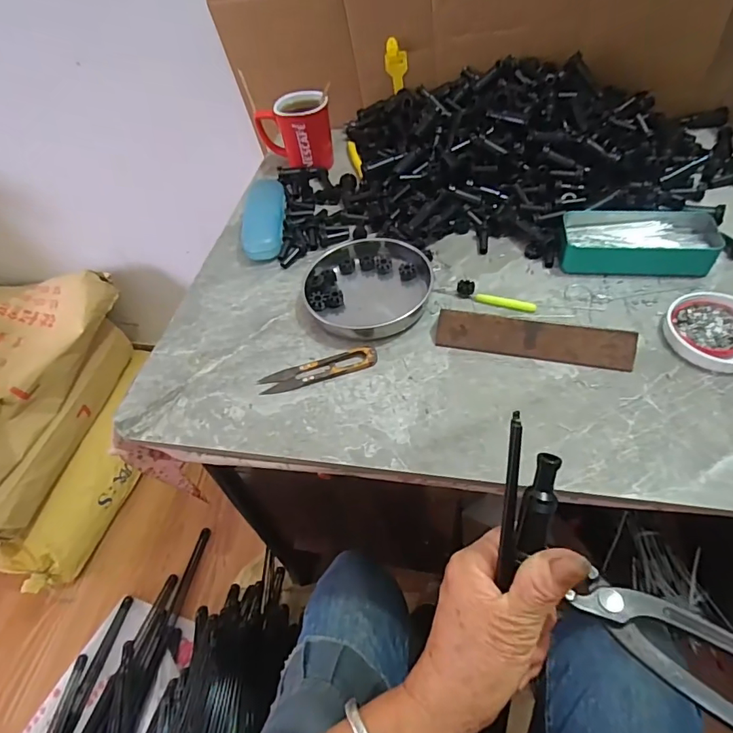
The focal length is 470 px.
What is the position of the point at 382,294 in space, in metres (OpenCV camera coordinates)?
(0.019, -0.084, 0.553)

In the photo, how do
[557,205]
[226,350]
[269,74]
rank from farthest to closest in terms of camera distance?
[269,74] > [557,205] > [226,350]

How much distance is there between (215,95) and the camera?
5.607 feet

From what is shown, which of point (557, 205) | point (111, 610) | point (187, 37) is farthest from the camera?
point (187, 37)

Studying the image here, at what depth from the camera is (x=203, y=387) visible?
1.595 ft

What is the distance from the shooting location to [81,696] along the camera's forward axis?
103.1 centimetres

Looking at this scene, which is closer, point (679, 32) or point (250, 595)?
point (679, 32)

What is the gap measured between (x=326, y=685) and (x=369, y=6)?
87.5cm

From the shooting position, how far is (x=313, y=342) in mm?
507

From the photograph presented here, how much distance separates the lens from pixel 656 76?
693 mm

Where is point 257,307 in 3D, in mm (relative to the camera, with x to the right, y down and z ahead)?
(-127, -68, 552)

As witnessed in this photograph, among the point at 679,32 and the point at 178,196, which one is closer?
the point at 679,32

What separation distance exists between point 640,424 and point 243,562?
40.99 inches

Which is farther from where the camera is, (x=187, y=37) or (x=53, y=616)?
(x=187, y=37)

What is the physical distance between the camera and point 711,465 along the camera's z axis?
382mm

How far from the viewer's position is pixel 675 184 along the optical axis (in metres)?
0.603

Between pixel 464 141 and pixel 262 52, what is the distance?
0.388 m

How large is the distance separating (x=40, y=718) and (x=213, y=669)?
1.594ft

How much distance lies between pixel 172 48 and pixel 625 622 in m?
1.966

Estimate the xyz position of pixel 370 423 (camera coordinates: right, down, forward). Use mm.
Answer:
(4, 52, 437)

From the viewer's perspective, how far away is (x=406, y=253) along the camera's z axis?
565mm

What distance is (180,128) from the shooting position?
1683 mm

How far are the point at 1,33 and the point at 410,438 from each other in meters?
1.622
